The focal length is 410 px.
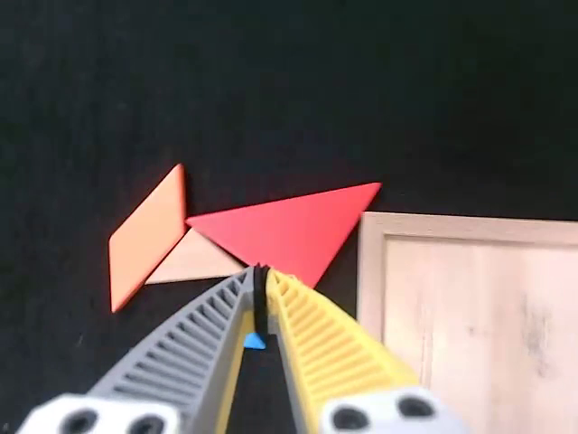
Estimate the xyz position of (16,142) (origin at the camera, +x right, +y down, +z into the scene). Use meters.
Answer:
(-0.130, -0.034, 0.204)

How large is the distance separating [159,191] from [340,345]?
0.13 m

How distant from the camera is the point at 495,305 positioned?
0.648 ft

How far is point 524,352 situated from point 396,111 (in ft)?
0.43

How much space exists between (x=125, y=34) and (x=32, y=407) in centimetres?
18.7

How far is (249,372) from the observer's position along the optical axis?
0.20 metres

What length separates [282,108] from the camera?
0.21 m

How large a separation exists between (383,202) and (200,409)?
5.85 inches

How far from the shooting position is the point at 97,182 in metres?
0.20

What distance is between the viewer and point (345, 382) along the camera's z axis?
82 millimetres

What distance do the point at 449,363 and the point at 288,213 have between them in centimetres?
10.2

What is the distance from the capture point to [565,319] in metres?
0.20

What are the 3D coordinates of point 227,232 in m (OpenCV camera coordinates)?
(-0.025, 0.010, 0.194)

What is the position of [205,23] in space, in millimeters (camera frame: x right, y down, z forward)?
(-38, -96, 210)

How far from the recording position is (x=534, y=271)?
199 mm

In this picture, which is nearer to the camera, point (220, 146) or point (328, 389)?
point (328, 389)

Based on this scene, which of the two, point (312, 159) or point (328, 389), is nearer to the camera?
point (328, 389)

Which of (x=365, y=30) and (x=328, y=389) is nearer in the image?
(x=328, y=389)

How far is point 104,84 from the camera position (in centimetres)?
20.7

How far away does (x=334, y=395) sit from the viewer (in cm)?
7.9

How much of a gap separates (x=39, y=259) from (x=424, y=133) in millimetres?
197
